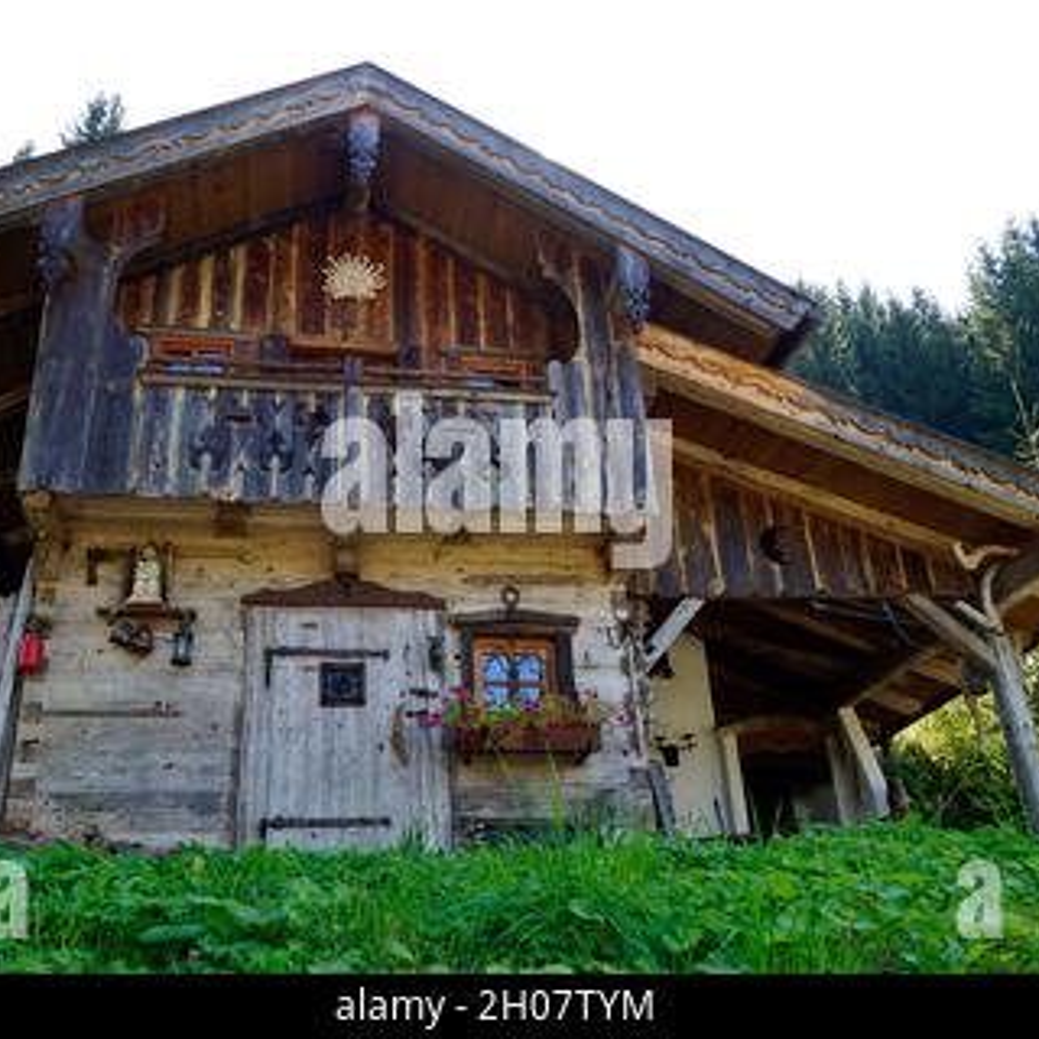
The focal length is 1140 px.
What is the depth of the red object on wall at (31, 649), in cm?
916.4
